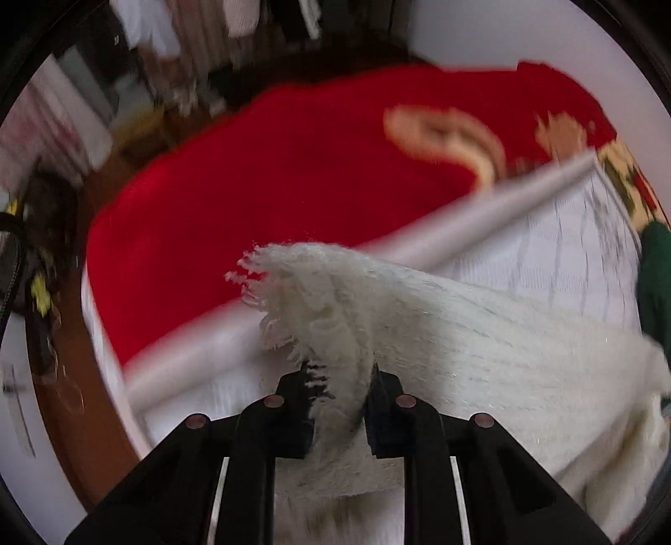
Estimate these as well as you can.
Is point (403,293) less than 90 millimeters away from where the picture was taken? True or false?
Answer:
False.
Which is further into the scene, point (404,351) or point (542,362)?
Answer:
Point (542,362).
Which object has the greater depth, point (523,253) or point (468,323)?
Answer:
Point (523,253).
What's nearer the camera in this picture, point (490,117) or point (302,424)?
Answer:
Point (302,424).
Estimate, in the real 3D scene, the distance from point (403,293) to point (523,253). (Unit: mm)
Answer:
Roughly 168 millimeters.
